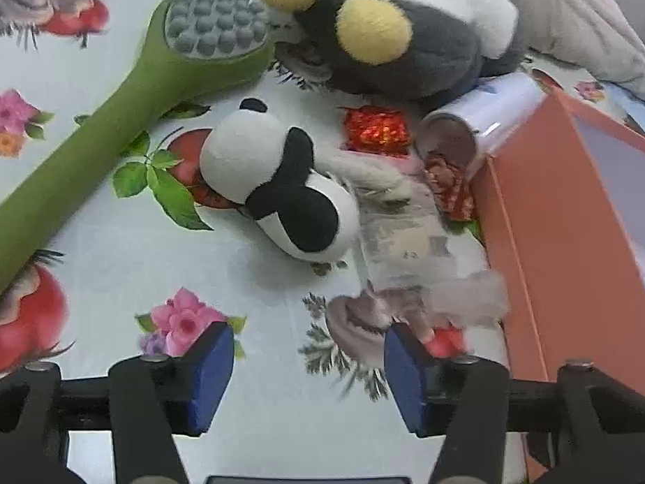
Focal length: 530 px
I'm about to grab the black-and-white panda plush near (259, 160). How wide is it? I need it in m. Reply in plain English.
A grasp on the black-and-white panda plush near (259, 160) requires a jaw opening of about 0.054 metres.

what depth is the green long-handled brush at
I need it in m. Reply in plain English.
Measured from the camera, the green long-handled brush is 0.349 metres away.

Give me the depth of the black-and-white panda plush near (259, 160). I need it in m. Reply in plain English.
The camera is separated from the black-and-white panda plush near (259, 160) by 0.300 metres.

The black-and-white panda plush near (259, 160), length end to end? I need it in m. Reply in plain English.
The overall length of the black-and-white panda plush near (259, 160) works out to 0.106 metres.

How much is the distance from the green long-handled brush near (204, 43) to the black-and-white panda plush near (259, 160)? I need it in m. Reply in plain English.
Measured point to point, the green long-handled brush near (204, 43) and the black-and-white panda plush near (259, 160) are 0.111 metres apart.

